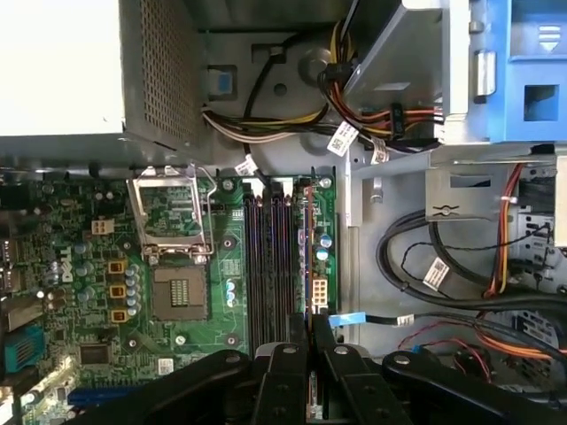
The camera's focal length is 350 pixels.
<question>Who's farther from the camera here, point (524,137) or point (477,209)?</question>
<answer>Point (477,209).</answer>
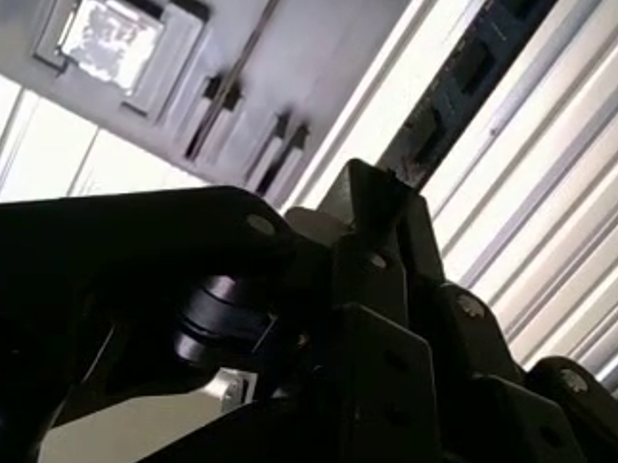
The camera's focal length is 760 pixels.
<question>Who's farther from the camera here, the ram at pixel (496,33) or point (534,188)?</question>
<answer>Point (534,188).</answer>
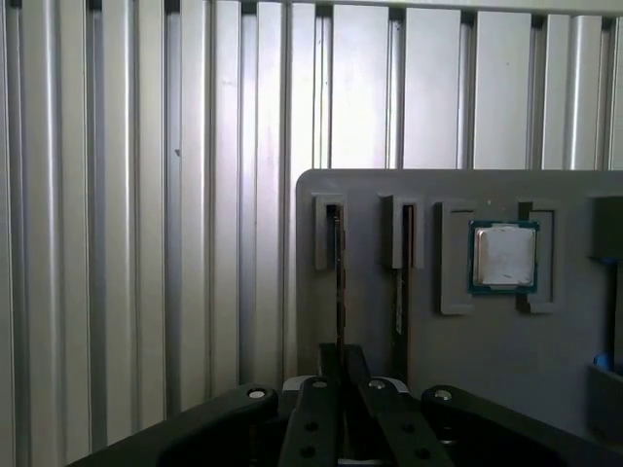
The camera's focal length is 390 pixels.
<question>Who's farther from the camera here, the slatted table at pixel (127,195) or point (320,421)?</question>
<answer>The slatted table at pixel (127,195).</answer>
